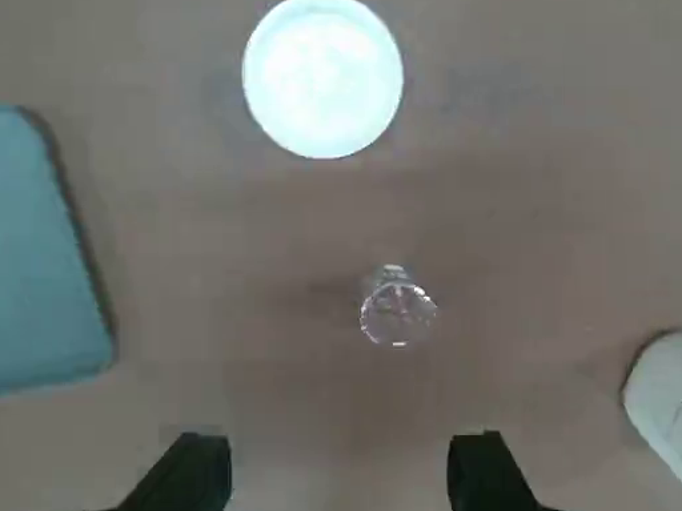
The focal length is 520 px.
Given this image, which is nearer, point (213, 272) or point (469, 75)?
point (469, 75)

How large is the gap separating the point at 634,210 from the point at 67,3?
1.715ft

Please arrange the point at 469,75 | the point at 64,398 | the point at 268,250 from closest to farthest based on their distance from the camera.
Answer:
the point at 469,75, the point at 268,250, the point at 64,398

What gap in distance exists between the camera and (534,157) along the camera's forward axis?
1.527 ft

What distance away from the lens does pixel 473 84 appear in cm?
44.7

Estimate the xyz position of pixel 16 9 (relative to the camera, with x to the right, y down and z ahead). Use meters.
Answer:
(-0.250, -0.189, 0.423)

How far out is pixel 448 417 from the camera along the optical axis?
538mm

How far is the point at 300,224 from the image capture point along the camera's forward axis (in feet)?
1.560

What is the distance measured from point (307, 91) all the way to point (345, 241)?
5.36 inches

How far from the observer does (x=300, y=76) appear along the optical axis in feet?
1.385

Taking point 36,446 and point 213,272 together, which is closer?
point 213,272

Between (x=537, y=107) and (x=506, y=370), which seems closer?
(x=537, y=107)

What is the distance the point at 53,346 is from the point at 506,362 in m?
0.443

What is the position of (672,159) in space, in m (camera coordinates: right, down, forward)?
(0.313, -0.092, 0.469)

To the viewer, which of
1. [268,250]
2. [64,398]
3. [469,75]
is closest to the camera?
[469,75]

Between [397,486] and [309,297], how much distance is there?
0.246 metres

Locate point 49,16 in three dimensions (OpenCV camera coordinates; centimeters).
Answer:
(-22.6, -18.6, 42.5)

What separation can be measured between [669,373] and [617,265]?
0.377ft

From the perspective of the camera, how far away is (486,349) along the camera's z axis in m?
0.517

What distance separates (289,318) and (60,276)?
0.207m

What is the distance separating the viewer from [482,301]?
19.80 inches

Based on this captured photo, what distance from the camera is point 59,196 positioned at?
0.456 m

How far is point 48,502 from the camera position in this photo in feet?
1.797
